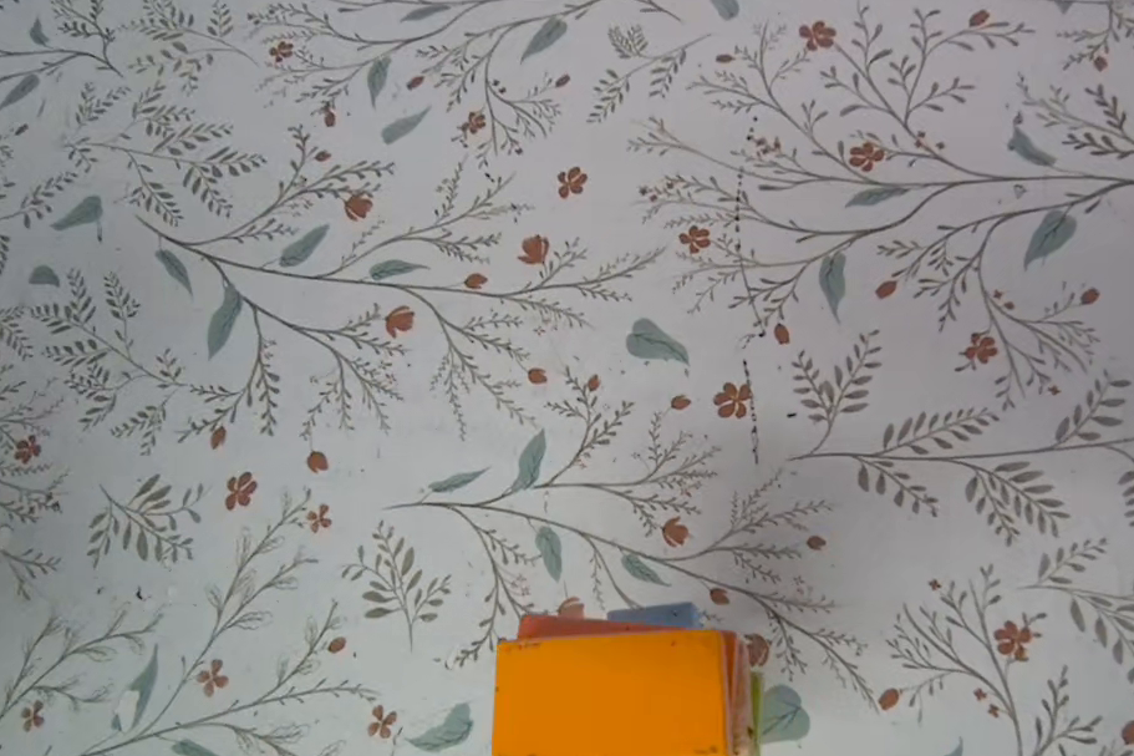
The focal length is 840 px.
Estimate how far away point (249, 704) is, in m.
0.357
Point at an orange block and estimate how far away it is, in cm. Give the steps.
Location: (600, 703)
Endpoints: (496, 705), (728, 695)
Apparent span = √((728 - 496)² + (705 - 695)²) = 232 px
True span ≈ 5.8 cm
Distance from the camera = focal length · true span / apparent span = 840 · 5.8 / 232 = 21.0 cm
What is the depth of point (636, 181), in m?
0.420
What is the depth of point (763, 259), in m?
0.392
